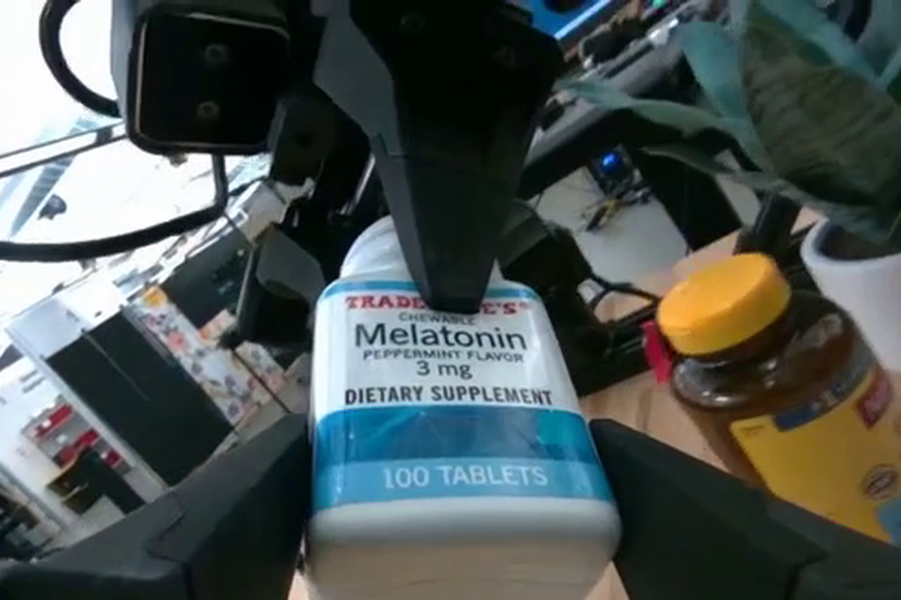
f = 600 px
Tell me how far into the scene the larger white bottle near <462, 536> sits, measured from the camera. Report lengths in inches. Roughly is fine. 3in
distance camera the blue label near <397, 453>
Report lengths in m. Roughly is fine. 0.09m
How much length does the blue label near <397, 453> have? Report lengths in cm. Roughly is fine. 4cm
